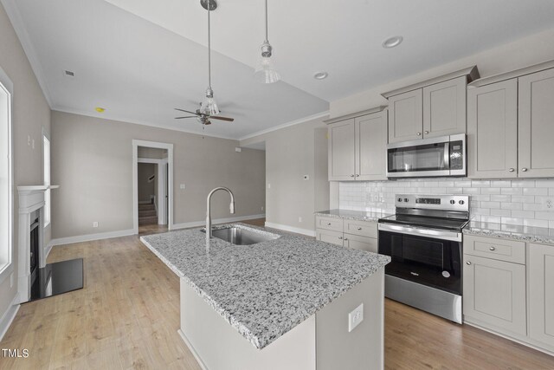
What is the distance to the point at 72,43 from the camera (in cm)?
245

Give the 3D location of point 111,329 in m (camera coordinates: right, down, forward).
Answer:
(-1.45, 1.27, 2.01)

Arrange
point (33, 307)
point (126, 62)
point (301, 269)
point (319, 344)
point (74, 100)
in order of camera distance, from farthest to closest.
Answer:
point (74, 100), point (126, 62), point (33, 307), point (301, 269), point (319, 344)

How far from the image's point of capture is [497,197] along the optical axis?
2240 mm

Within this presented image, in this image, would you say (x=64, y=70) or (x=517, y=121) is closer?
(x=517, y=121)

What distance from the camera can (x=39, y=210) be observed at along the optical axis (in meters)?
3.13

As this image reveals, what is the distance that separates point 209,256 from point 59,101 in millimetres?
5064

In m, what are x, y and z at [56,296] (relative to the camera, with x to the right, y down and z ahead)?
(-2.45, 1.24, 2.54)

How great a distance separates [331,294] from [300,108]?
4.30 metres

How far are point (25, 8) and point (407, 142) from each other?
3.84 m

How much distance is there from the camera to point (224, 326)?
1.37 meters

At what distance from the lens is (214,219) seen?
275 inches

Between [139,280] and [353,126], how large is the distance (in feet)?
11.5

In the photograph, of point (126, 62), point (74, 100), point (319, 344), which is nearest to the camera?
point (319, 344)

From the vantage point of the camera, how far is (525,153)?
193cm

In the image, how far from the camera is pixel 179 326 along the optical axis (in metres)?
2.06

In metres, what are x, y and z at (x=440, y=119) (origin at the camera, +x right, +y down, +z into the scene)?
(1.67, -0.68, 2.35)

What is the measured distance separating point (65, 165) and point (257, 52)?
478cm

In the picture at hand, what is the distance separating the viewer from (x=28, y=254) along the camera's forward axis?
8.03 ft

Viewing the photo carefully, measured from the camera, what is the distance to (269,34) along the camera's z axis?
199 cm

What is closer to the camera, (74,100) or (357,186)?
(357,186)

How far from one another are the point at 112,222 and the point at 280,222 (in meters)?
3.93
